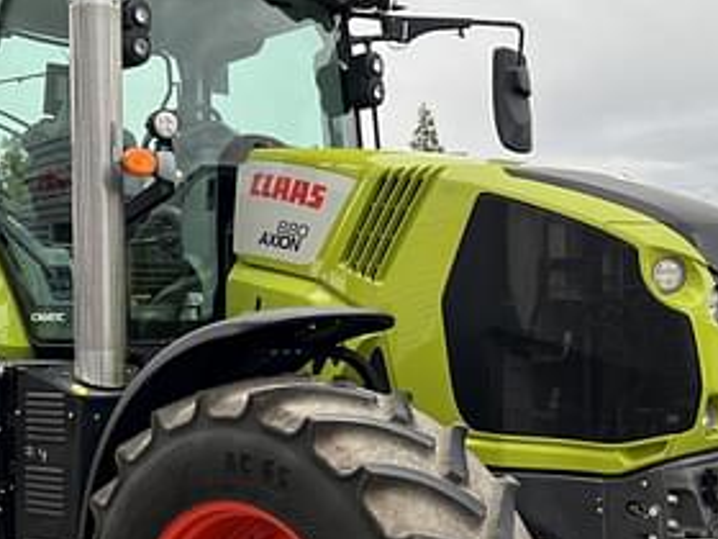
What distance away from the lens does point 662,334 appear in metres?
3.13

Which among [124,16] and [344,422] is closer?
[344,422]

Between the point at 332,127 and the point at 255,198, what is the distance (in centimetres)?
69

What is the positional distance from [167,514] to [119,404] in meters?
0.45

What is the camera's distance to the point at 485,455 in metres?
3.29

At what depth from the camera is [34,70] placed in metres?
4.27

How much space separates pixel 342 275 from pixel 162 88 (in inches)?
35.5

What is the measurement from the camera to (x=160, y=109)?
158 inches

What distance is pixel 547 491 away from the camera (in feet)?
10.4

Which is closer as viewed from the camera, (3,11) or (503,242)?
(503,242)

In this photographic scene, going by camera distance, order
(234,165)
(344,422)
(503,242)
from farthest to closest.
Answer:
(234,165)
(503,242)
(344,422)

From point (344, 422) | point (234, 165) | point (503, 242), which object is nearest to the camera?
point (344, 422)

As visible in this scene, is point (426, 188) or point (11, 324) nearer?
point (426, 188)

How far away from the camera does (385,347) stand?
352 centimetres

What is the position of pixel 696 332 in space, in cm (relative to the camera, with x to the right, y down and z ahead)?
(81, 15, 313)

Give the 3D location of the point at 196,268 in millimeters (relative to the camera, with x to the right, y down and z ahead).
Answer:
(-502, -3, 3963)

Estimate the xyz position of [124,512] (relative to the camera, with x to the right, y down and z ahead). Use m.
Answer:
(-0.57, 0.58, 3.05)

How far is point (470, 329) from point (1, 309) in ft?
5.40

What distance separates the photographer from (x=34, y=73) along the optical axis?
427cm

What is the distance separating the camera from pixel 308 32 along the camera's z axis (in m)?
4.43

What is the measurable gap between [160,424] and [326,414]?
50 cm

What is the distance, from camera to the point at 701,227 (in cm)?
334

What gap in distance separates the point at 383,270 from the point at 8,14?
67.0 inches
